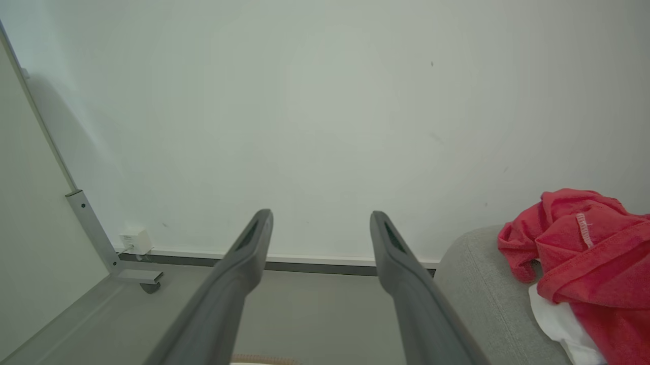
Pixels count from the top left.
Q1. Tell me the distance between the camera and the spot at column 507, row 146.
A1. 22.2 inches

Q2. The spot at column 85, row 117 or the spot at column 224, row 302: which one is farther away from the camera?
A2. The spot at column 85, row 117

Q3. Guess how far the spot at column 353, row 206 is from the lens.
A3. 28.3 inches

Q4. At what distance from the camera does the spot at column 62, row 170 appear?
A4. 28.0 inches

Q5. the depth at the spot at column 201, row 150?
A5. 29.0 inches

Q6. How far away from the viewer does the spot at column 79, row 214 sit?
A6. 29.2 inches

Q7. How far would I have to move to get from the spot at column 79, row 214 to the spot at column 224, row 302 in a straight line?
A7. 39.0 inches

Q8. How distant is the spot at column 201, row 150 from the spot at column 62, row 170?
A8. 16.6 inches

